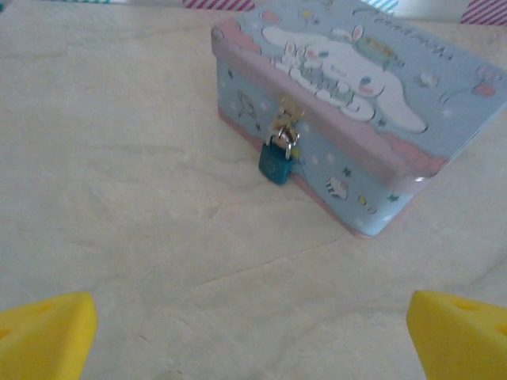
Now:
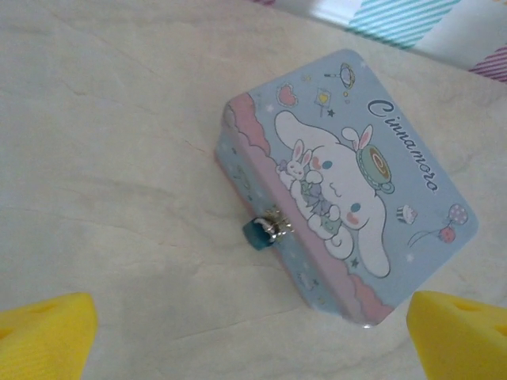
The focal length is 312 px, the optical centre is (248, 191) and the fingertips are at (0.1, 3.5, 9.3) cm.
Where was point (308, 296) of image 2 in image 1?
[348, 212]
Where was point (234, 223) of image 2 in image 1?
[250, 166]
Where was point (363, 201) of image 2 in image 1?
[372, 75]
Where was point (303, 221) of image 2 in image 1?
[309, 95]
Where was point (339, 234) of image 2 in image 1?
[354, 102]
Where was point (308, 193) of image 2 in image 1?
[309, 75]
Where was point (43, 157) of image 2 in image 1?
[56, 136]
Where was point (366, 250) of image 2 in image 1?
[391, 112]
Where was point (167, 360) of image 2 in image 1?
[192, 309]
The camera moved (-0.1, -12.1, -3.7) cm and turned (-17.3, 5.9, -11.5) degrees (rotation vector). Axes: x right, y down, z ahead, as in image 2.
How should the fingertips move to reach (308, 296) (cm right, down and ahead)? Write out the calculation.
In image 1: (348, 212)
Lens distortion: small
With the camera's turn undone = (348, 212) rotated by (17.3, -5.9, 11.5) degrees = (318, 134)
Parallax in y = 134 - 296 = -162 px
Pixels from centre = 134 - 191 = -57 px
Depth = (focal length × move down - pixels from centre × move ahead) / parallax = (312 × (-12.1) - (-57) × (-3.7)) / (-162) = (-3775.2 - 210.9) / (-162) = -3986.1 / (-162) = 24.6 cm
Right of the camera = (x - centre x) × depth / focal length = (308 - 248) × 24.6 / 312 = 4.7 cm
Down from the camera = (y - centre y) × depth / focal length = (296 - 191) × 24.6 / 312 = 8.3 cm
From the fingertips = (right, down, depth) - fingertips = (4.7, 8.3, 24.6) - (0.1, 3.5, 9.3) = (4.6, 4.8, 15.3) cm
Is that point where the fingertips would close? no
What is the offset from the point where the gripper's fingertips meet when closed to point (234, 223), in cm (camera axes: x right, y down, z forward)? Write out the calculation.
In image 1: (250, 166)
Lens distortion: small
With the camera's turn undone = (250, 166) rotated by (17.3, -5.9, 11.5) degrees = (232, 64)
Parallax in y = 64 - 223 = -159 px
Pixels from centre = 64 - 191 = -127 px
Depth = (focal length × move down - pixels from centre × move ahead) / parallax = (312 × (-12.1) - (-127) × (-3.7)) / (-159) = (-3775.2 - 469.9) / (-159) = -4245.1 / (-159) = 26.7 cm
Right of the camera = (x - centre x) × depth / focal length = (234 - 248) × 26.7 / 312 = -1.2 cm
Down from the camera = (y - centre y) × depth / focal length = (223 - 191) × 26.7 / 312 = 2.7 cm
From the fingertips = (right, down, depth) - fingertips = (-1.2, 2.7, 26.7) - (0.1, 3.5, 9.3) = (-1.3, -0.8, 17.4) cm
Is that point where the fingertips would close? no
